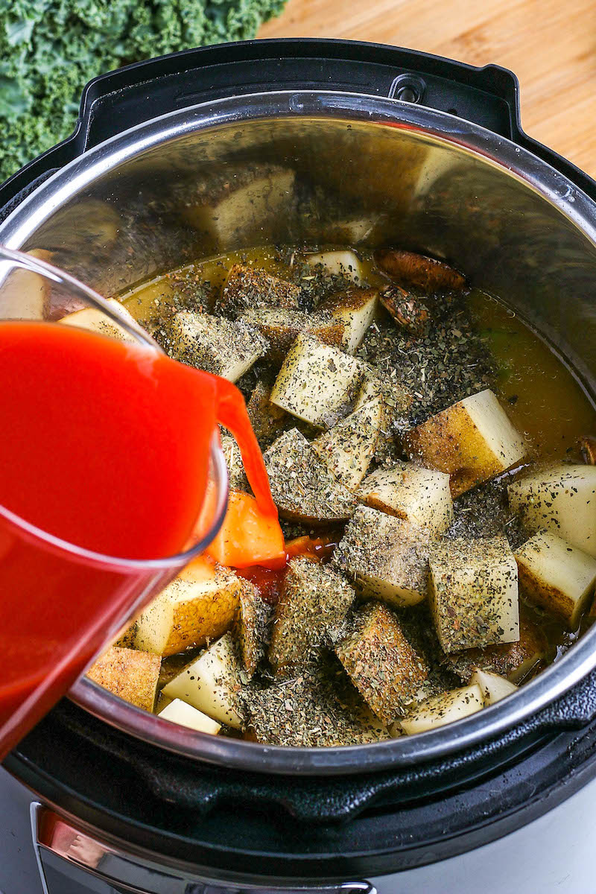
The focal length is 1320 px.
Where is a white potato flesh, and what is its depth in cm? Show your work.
Pixel: (474, 593)
Edges: (470, 540), (479, 647)
Apparent size = √((479 - 470)² + (647 - 540)²) = 107 px
Actual size ≈ 3.7 cm
Depth = focal length · actual size / apparent size = 1320 · 3.7 / 107 = 45.6 cm
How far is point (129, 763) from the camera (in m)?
0.38
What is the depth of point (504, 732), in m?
0.38
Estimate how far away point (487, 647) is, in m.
0.46
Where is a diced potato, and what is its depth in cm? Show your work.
Pixel: (381, 661)
Edges: (361, 606), (400, 714)
Apparent size = √((400 - 361)² + (714 - 606)²) = 115 px
Actual size ≈ 3.8 cm
Depth = focal length · actual size / apparent size = 1320 · 3.8 / 115 = 43.6 cm
